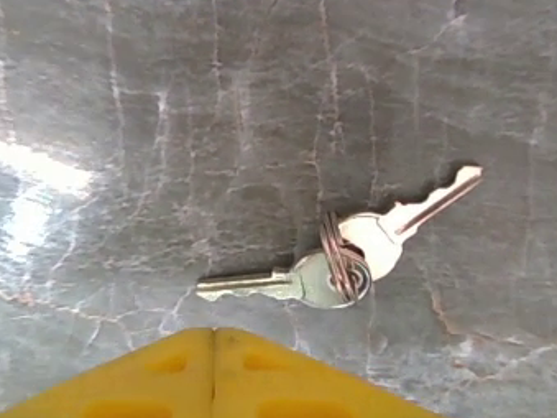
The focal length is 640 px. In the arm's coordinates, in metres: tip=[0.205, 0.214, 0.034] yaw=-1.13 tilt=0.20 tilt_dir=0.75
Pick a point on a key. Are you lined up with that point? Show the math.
Key: pixel (306, 280)
Where the gripper would land: (226, 282)
Offset right in the image ≈ 0.015 m
Offset up in the image ≈ 0.001 m
Image right, in the arm's axes = (cos(yaw), sin(yaw)) = (cos(-1.13), sin(-1.13)) = (0.427, -0.904)
Image up, in the arm's axes = (-sin(yaw), cos(yaw)) = (0.904, 0.427)
Move = offset right × image right + offset up × image up = 0.015 × (0.427, -0.904) + 0.001 × (0.904, 0.427) = (0.007, -0.013) m
Goal = tip + move = (0.205, 0.214) + (0.007, -0.013) = (0.212, 0.201) m
Length of the move = √(0.007² + (-0.013)²) = 0.015 m
Lined up (within 0.02 m)? 0.015 < 0.02, so yes
